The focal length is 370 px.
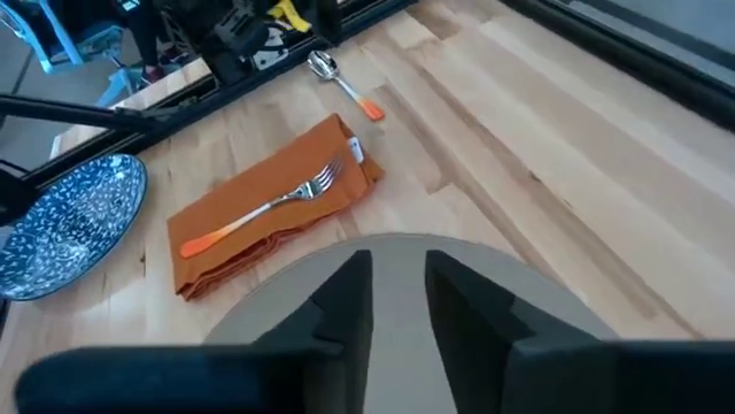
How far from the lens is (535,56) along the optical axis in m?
0.416

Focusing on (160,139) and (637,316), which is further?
(160,139)

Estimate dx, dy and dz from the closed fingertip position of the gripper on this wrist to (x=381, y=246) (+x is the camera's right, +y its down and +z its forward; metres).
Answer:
(0.002, 0.018, 0.227)

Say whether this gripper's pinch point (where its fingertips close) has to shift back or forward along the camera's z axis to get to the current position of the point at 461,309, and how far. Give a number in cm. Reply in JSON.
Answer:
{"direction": "back", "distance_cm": 3.1}

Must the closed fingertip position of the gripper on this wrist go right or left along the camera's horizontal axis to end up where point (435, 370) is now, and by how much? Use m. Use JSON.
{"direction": "right", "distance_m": 0.038}

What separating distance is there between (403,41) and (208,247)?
366 millimetres

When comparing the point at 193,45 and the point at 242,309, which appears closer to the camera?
the point at 242,309

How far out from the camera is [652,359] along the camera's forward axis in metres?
0.035

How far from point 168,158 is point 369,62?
1.019 ft

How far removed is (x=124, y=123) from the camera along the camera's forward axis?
20.29 inches

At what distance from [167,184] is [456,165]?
37.3cm

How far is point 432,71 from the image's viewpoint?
457 millimetres

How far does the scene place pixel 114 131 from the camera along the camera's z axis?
1.852 feet

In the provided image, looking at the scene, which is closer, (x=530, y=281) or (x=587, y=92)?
(x=530, y=281)

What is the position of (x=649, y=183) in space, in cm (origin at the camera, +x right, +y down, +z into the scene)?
(22.4, -1.8, 29.4)

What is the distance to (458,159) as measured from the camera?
367mm

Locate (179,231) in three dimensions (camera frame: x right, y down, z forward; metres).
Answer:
(-0.205, 0.028, 0.407)

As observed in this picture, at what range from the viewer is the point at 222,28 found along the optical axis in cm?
46.8

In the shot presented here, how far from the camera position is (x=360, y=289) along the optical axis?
0.078 m

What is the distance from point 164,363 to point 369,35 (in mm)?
581

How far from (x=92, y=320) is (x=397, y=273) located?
1.097 feet

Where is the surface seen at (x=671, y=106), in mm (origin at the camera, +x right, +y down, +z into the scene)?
(268, -88, 327)

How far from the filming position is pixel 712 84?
306 mm

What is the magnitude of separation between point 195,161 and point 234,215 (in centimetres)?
15.7

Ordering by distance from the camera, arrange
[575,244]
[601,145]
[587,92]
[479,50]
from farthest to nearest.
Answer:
[479,50] > [587,92] > [601,145] > [575,244]

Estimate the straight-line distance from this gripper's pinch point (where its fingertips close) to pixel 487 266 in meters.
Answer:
0.207

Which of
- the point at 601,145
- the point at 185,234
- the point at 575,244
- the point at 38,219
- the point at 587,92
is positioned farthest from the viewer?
the point at 38,219
